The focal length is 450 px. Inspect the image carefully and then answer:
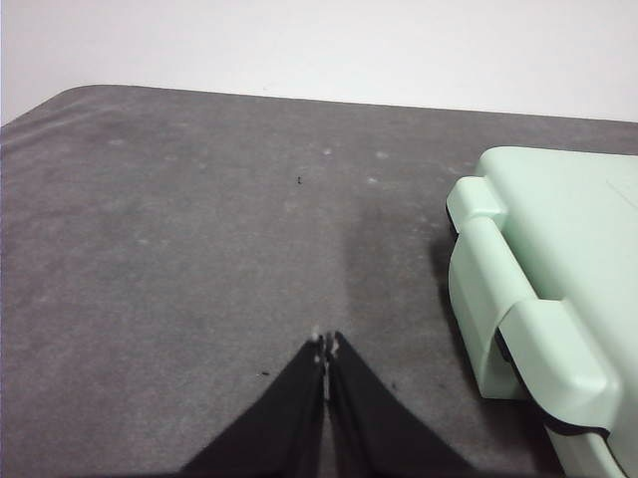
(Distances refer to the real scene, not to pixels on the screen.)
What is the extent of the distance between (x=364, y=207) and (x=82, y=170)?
27.3 centimetres

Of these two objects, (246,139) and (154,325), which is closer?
(154,325)

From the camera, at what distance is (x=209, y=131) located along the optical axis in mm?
546

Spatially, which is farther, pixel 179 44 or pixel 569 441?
pixel 179 44

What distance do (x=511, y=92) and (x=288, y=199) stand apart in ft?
1.46

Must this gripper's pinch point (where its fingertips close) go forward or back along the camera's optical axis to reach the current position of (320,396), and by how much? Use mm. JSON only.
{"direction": "back", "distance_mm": 18}

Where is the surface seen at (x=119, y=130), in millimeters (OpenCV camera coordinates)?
(-241, -126, 528)

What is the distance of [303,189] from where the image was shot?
0.44 metres

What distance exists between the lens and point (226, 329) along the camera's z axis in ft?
0.92

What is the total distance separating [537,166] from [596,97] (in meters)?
0.49

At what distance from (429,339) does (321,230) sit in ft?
0.45

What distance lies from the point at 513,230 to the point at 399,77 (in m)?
0.47

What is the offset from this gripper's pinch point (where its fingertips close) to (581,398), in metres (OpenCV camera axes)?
(0.091, 0.028, 0.041)

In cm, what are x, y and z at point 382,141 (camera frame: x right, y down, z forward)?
(6.9, -12.1, 56.1)

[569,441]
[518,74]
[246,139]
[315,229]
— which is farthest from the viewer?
[518,74]

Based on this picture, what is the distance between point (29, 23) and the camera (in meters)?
0.62

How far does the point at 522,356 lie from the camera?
0.621ft

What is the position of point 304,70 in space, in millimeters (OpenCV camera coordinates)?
(-32, -247, 661)

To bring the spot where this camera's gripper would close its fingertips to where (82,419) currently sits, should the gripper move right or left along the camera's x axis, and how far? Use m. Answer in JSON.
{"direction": "left", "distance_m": 0.121}

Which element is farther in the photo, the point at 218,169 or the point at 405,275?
the point at 218,169

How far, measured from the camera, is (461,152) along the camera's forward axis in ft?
1.79

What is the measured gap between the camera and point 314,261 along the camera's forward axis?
0.34m

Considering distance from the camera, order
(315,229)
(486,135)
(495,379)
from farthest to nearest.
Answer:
1. (486,135)
2. (315,229)
3. (495,379)

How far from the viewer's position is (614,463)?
0.532 feet

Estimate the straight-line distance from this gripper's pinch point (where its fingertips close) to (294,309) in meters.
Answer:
0.18

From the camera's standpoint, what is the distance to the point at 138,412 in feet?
0.75

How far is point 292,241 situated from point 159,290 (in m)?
0.11
